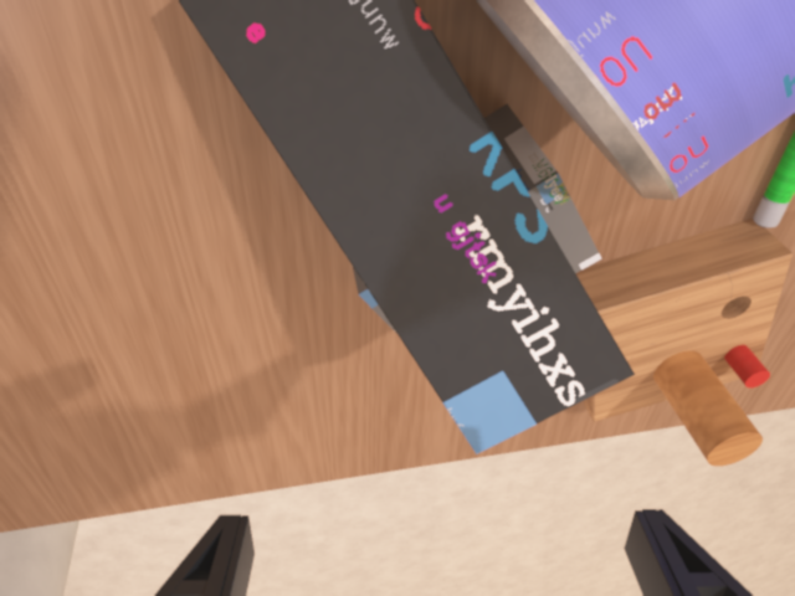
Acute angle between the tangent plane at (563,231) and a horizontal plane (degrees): 0
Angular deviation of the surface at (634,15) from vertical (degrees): 62
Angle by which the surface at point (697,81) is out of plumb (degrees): 86
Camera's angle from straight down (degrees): 43
